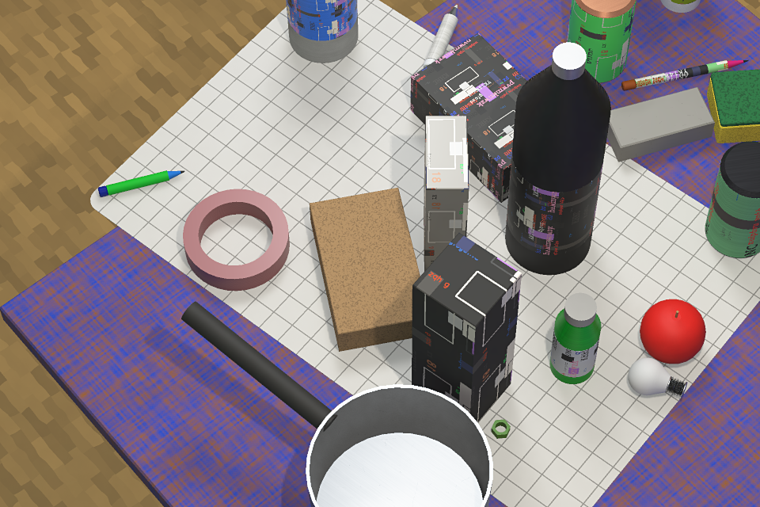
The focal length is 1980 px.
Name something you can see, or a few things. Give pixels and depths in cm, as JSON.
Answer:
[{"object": "marker", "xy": [442, 36], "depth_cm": 214.9}]

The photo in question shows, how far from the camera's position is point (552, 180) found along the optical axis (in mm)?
1862

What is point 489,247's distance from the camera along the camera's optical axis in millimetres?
2030

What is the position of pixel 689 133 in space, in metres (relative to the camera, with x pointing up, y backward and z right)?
(0.126, -2.076, 0.324)

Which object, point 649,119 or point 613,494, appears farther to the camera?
point 649,119

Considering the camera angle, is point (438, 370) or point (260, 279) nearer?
point (438, 370)

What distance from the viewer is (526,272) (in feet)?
6.608

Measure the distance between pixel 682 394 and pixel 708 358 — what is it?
6.4 cm

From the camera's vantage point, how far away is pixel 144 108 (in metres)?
3.039

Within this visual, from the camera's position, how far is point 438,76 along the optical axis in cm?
206.5

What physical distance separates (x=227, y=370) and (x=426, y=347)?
232 millimetres

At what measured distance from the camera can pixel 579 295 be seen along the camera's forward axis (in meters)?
1.866

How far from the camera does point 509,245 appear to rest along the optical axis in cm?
201.5

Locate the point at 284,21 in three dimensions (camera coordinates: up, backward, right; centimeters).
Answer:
(25.5, -218.2, -10.5)

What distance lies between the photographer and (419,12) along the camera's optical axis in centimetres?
312.9

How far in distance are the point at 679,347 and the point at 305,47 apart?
20.92 inches

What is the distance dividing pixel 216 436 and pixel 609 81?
58.2cm

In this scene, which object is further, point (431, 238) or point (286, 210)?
point (286, 210)
